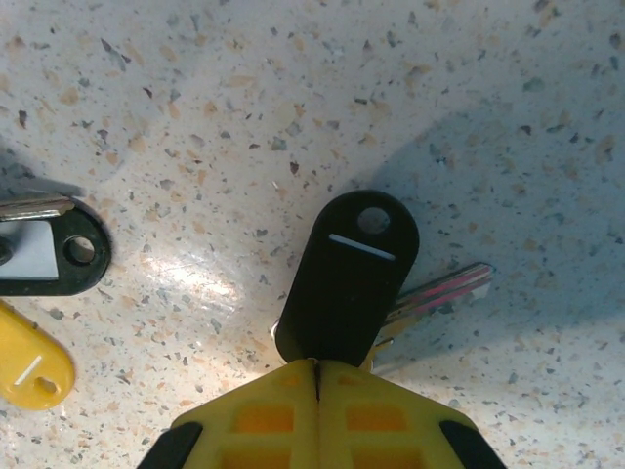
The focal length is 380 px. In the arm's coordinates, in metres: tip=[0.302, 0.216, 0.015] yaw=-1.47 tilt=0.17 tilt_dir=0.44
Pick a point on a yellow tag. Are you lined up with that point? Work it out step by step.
Yellow tag: pixel (29, 371)
Where the gripper would land: (320, 369)
Offset right in the image: about -0.078 m
Offset up in the image: about -0.003 m
Image right, in the arm's axes = (cos(yaw), sin(yaw)) = (cos(-1.47), sin(-1.47)) = (0.101, -0.995)
Image up, in the arm's axes = (-sin(yaw), cos(yaw)) = (0.995, 0.101)
Move = offset right * image right + offset up * image up = -0.078 * (0.101, -0.995) + (-0.003) * (0.995, 0.101) = (-0.011, 0.077) m
Goal = tip + move = (0.302, 0.216) + (-0.011, 0.077) = (0.291, 0.293) m
Length of the move = sqrt((-0.011)^2 + 0.077^2) = 0.078 m
Lined up (within 0.02 m)? 0.078 >= 0.02, so no
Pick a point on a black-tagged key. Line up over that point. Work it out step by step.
Black-tagged key: pixel (347, 278)
Where the gripper would land: (320, 369)
Offset right in the image: about 0.007 m
Offset up in the image: about 0.027 m
Image right, in the arm's axes = (cos(yaw), sin(yaw)) = (cos(-1.47), sin(-1.47)) = (0.101, -0.995)
Image up, in the arm's axes = (-sin(yaw), cos(yaw)) = (0.995, 0.101)
Move = offset right * image right + offset up * image up = 0.007 * (0.101, -0.995) + 0.027 * (0.995, 0.101) = (0.028, -0.004) m
Goal = tip + move = (0.302, 0.216) + (0.028, -0.004) = (0.330, 0.212) m
Length of the move = sqrt(0.028^2 + (-0.004)^2) = 0.028 m
Already lined up (within 0.02 m)? 0.028 >= 0.02, so no
